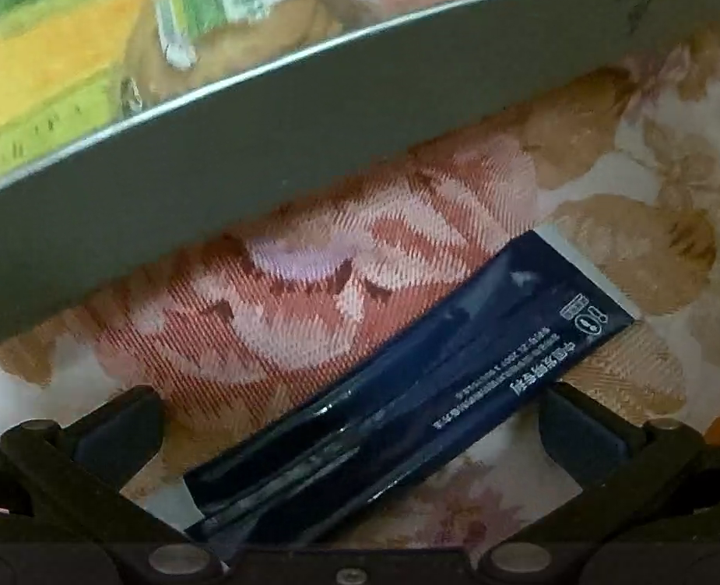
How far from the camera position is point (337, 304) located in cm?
16.7

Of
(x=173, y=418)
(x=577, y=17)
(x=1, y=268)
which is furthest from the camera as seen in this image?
(x=173, y=418)

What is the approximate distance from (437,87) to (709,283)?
12.1 centimetres

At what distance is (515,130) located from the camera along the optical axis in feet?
0.569

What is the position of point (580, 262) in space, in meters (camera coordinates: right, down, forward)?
(0.069, -0.009, 0.173)

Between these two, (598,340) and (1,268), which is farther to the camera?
(598,340)

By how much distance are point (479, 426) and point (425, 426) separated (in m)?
0.014

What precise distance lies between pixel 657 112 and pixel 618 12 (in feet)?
0.323

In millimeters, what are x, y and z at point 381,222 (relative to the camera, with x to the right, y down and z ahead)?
(6, -20, 167)

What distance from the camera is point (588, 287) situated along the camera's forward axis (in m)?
0.166

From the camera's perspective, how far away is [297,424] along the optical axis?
0.147 metres

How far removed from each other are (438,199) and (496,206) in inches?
0.83

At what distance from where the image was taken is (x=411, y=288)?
0.170 metres

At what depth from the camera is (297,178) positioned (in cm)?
11.2

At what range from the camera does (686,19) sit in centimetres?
13.9

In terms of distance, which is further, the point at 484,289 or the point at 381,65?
the point at 484,289

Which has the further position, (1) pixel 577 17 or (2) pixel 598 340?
(2) pixel 598 340

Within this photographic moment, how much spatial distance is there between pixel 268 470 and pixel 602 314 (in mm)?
103

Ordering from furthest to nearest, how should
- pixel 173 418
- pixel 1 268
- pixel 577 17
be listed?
pixel 173 418
pixel 577 17
pixel 1 268

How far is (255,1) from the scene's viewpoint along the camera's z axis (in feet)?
0.360

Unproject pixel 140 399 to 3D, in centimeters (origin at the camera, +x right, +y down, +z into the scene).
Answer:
(-5.2, 2.6, 13.0)

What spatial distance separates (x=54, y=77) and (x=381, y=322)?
0.131 m

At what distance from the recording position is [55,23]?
19.4cm
